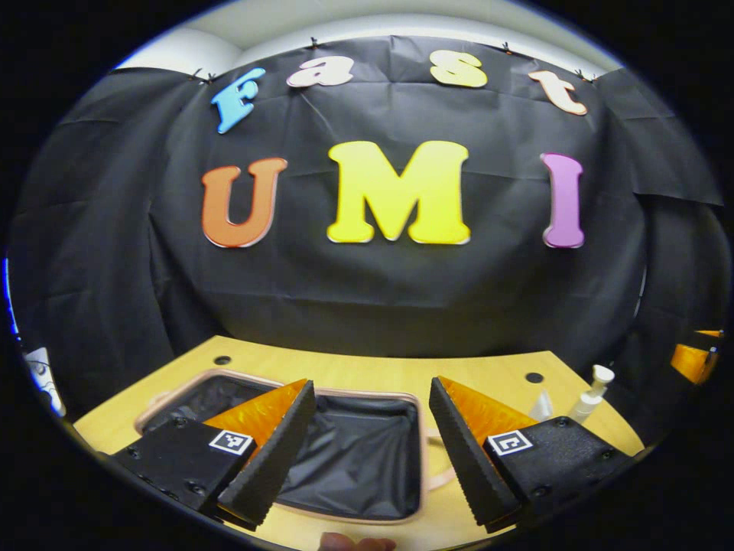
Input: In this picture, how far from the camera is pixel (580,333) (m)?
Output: 0.49
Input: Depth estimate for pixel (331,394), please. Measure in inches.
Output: 14
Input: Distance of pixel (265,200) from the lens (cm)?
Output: 57
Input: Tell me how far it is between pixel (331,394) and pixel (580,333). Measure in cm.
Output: 70
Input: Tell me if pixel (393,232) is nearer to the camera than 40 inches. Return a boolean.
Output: True
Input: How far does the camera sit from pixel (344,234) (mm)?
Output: 545
